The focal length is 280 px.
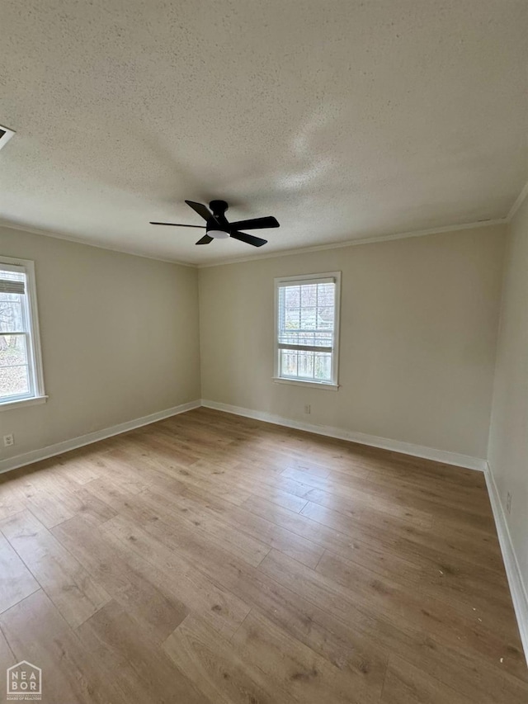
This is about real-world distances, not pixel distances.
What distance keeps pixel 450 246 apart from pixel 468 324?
2.77 ft

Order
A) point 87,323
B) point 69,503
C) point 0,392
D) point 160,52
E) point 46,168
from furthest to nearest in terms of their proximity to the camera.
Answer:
point 87,323
point 0,392
point 69,503
point 46,168
point 160,52

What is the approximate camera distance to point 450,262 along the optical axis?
9.59 feet

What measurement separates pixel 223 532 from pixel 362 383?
2.37 m

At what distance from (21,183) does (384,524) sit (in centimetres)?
376

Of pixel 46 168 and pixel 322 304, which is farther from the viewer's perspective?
pixel 322 304

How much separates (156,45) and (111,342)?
3431mm

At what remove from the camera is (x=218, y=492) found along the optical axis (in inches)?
101

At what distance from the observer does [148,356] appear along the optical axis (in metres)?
4.29

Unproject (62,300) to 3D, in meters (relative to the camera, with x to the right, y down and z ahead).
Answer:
(-2.40, -0.61, 3.29)

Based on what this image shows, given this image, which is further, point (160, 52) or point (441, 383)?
point (441, 383)

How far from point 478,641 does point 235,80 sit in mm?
2835

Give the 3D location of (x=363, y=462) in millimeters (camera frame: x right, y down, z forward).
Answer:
(1120, 1246, 3107)

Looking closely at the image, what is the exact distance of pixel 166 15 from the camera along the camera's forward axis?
90 centimetres

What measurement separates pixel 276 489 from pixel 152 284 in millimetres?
3392

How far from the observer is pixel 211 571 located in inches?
68.7

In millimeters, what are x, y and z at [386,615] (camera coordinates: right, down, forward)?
(661, 1420, 1487)

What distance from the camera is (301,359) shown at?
13.2 ft

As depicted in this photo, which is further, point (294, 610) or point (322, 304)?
point (322, 304)

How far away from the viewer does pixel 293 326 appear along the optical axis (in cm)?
403

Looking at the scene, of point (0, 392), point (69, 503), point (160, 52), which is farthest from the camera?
point (0, 392)

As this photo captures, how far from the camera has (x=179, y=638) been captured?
138cm

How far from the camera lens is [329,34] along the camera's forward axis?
3.15 ft
